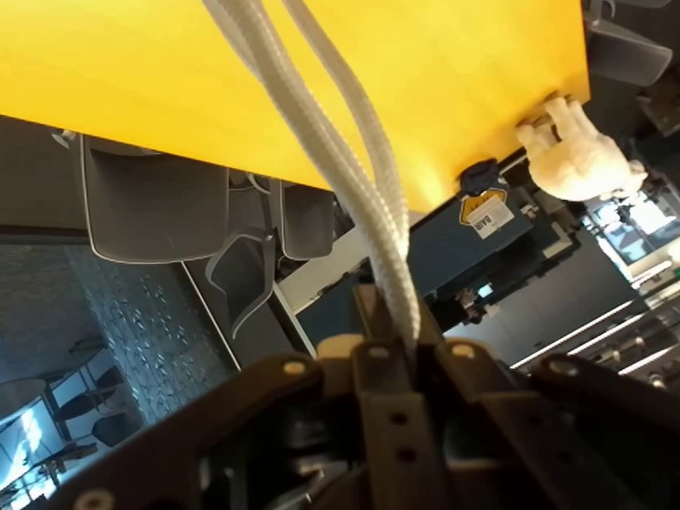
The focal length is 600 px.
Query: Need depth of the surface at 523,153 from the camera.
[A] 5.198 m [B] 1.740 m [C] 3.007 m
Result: C
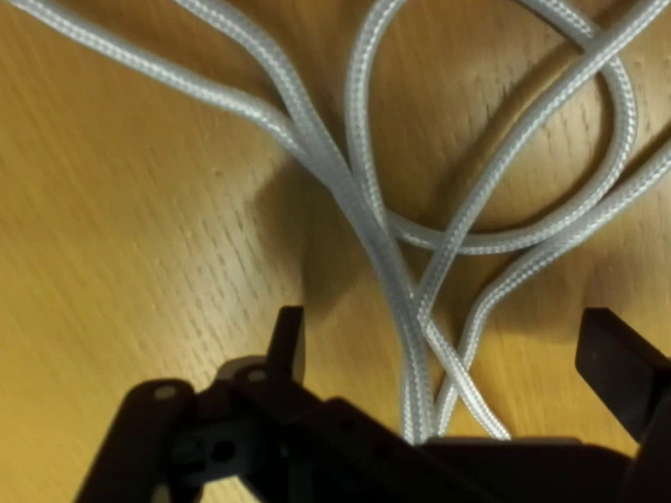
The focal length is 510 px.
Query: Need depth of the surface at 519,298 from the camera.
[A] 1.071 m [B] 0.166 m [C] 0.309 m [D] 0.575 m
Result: B
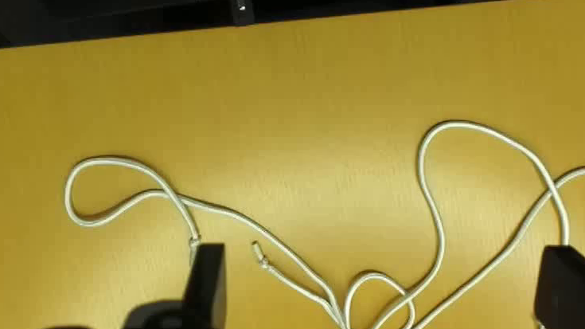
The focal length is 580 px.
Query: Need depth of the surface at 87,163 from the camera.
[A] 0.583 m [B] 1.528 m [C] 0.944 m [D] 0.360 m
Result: A
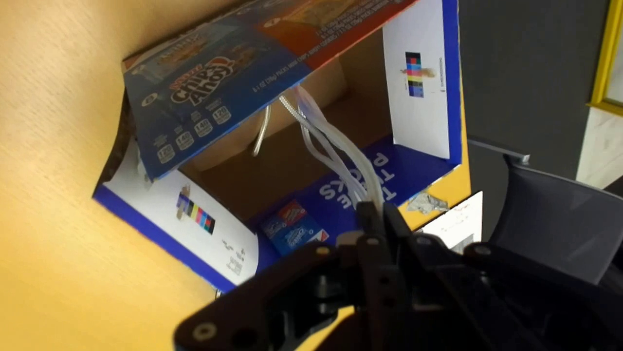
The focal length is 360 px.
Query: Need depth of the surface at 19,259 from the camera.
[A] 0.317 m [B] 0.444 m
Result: B
